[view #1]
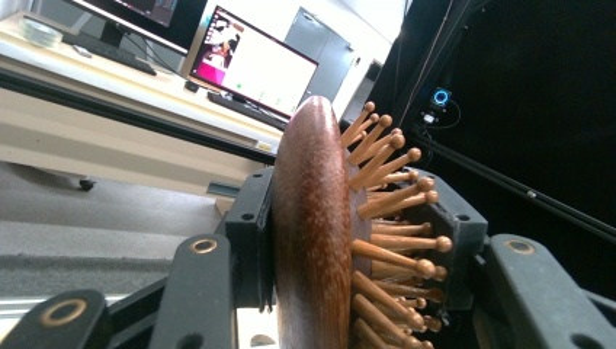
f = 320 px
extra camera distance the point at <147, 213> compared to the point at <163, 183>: 0.33 m
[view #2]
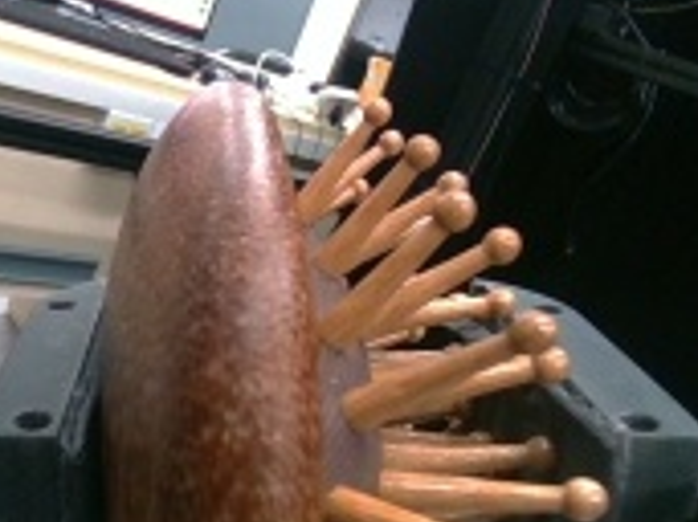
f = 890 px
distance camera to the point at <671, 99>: 1.38 m
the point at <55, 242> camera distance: 1.41 m
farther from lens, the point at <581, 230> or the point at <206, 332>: the point at <581, 230>
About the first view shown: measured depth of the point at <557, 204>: 1.01 m
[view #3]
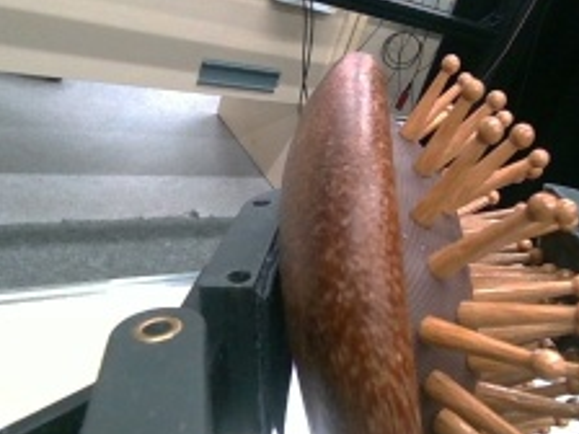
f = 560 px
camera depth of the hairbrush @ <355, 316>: 0.07 m
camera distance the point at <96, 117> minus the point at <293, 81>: 0.32 m
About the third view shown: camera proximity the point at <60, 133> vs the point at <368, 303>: the point at <368, 303>
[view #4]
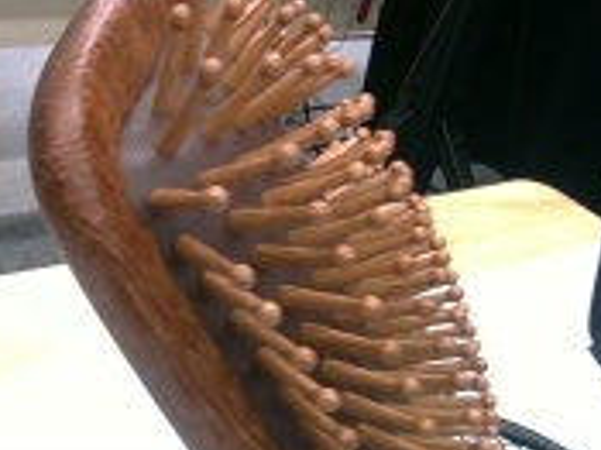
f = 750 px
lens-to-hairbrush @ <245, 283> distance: 0.07 m
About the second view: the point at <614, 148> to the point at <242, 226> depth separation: 1.37 m
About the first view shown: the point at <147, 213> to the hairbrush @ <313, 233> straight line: 1.88 m
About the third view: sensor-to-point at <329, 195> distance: 0.08 m
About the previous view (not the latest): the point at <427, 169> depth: 0.11 m
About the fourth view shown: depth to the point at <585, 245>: 0.51 m
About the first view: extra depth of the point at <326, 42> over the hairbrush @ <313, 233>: 4.38 m
